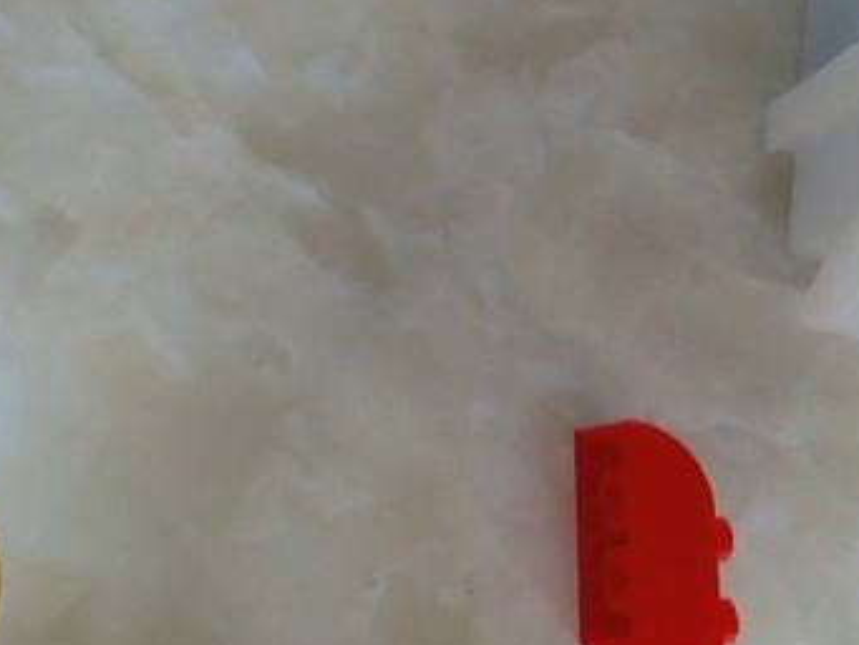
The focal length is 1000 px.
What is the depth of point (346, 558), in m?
0.212
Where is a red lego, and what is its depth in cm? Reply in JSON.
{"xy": [653, 545], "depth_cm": 19.7}
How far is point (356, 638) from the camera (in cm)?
20.7
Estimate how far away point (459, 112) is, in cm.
24.9
